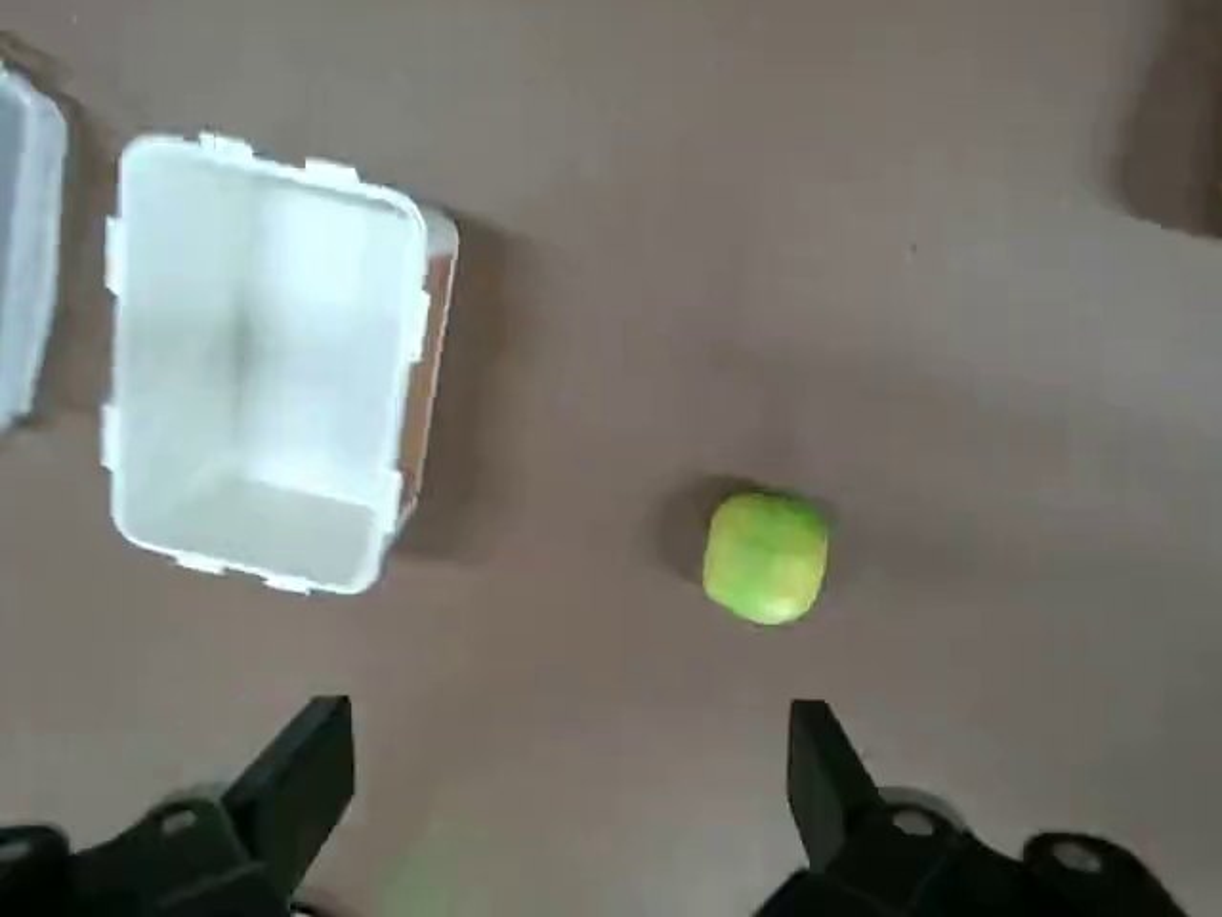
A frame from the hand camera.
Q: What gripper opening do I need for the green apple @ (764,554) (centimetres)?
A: Roughly 7.5 cm.
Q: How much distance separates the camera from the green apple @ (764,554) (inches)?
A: Roughly 17.3 in.
